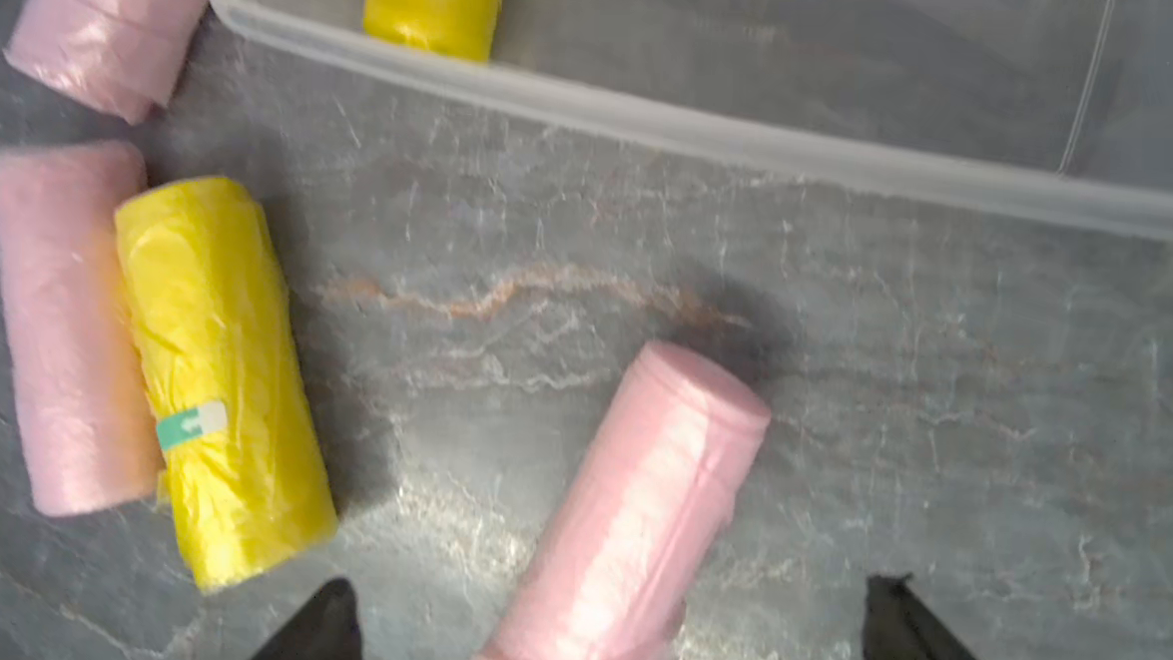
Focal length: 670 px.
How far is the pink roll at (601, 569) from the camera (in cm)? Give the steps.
Real size ~ 4.9 cm
Endpoints: (543, 538), (681, 613)
Apparent size = sqrt((681 - 543)**2 + (613 - 538)**2) = 157 px
Depth = focal length * real size / apparent size = 670 * 4.9 / 157 = 20.9 cm
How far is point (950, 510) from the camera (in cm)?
23.3
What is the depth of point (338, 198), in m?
0.284
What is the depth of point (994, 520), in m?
0.230
